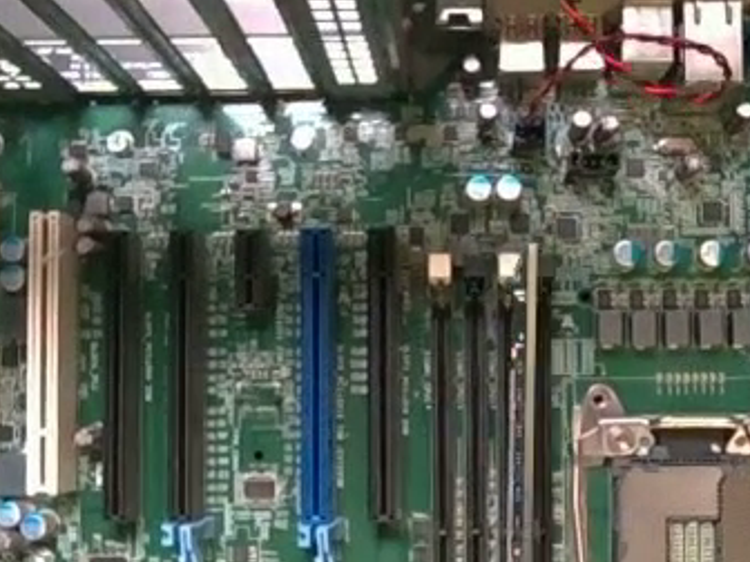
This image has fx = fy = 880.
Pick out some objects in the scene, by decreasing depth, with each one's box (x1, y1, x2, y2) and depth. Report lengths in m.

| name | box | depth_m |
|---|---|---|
| black RAM slot | [103, 232, 143, 524] | 0.273 |
| black expansion slot | [167, 230, 208, 520] | 0.270 |
| black RAM slot | [366, 227, 404, 533] | 0.270 |
| black RAM slot | [232, 230, 275, 323] | 0.270 |
| white expansion slot | [25, 212, 78, 495] | 0.264 |

